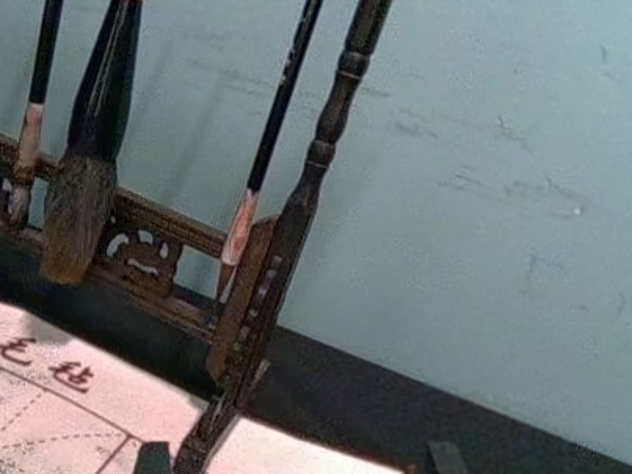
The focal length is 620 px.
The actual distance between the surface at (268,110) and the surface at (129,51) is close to 6.0 inches.
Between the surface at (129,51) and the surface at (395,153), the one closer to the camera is the surface at (129,51).
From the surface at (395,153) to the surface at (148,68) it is 7.0 inches.
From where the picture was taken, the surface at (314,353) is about 17.0 inches away.
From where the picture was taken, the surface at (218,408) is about 11.4 inches away.
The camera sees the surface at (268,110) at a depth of 16.4 inches.
